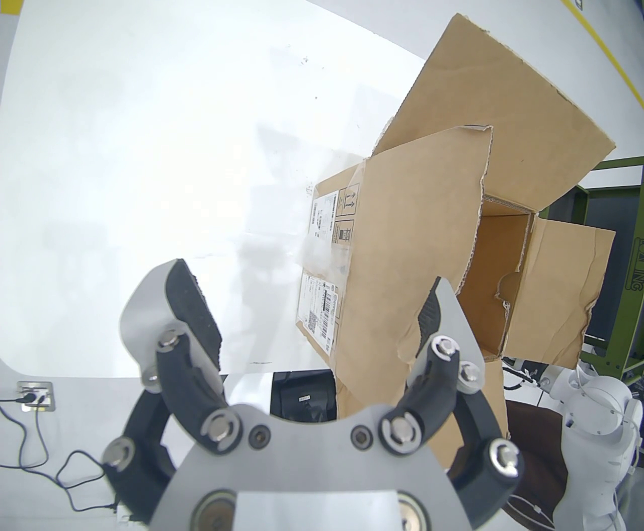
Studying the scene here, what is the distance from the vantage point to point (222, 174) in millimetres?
342

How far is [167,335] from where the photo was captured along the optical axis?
8.0cm

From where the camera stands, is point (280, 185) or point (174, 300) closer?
point (174, 300)

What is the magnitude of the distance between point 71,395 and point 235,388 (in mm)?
256

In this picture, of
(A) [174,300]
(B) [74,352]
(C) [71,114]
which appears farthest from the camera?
(B) [74,352]

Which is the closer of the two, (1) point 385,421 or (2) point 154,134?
(1) point 385,421

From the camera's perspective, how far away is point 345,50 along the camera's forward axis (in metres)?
0.371

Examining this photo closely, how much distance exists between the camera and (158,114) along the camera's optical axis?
30.3 centimetres

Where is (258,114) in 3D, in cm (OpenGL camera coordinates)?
(-8.0, 22.6, -34.5)

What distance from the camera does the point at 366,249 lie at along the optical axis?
0.219m

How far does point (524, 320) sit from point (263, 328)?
40.6 centimetres

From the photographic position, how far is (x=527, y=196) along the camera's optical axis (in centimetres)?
31.0

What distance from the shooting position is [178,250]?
338 mm

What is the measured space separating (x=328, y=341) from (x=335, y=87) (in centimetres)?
38.7

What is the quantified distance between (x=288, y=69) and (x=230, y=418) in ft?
1.455

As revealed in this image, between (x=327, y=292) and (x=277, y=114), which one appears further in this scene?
(x=277, y=114)

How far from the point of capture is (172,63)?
29.7 centimetres

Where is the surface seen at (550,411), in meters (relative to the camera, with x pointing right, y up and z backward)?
(0.778, -0.467, -0.715)

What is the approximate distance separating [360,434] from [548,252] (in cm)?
42.0

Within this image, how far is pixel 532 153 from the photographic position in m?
0.243

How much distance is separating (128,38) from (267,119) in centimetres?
19.9

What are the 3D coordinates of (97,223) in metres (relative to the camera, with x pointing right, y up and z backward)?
(-0.280, 0.059, -0.299)

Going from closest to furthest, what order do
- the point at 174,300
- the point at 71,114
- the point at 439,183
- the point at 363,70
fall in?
the point at 174,300 < the point at 439,183 < the point at 71,114 < the point at 363,70
